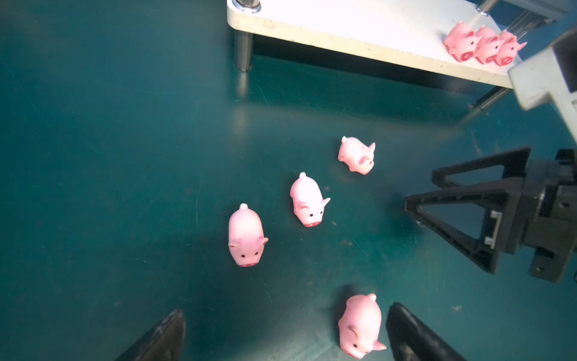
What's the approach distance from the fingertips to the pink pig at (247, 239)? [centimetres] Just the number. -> 7.5
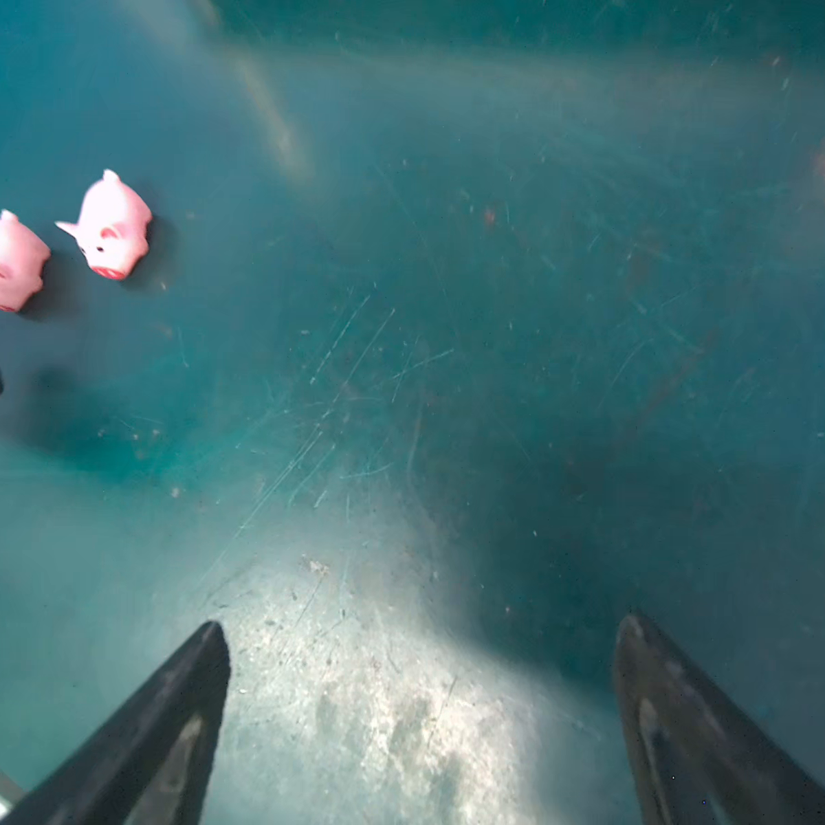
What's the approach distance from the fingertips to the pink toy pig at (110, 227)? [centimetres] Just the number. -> 18.6
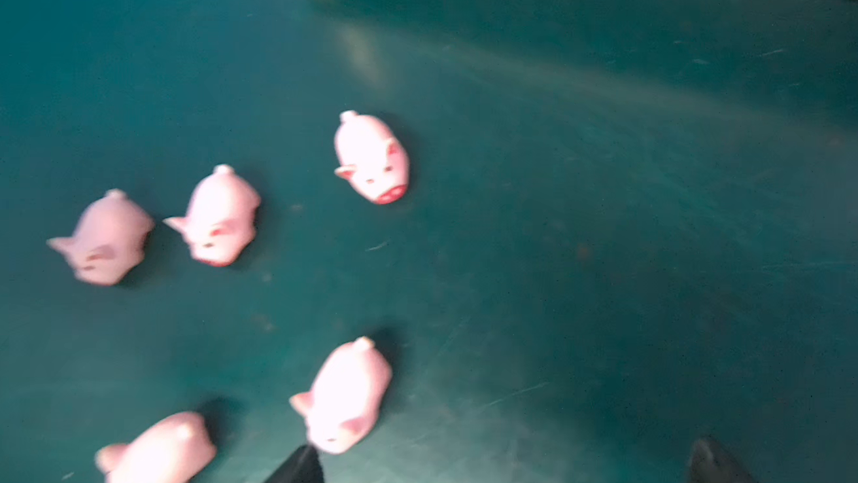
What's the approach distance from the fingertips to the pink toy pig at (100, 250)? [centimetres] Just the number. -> 15.0
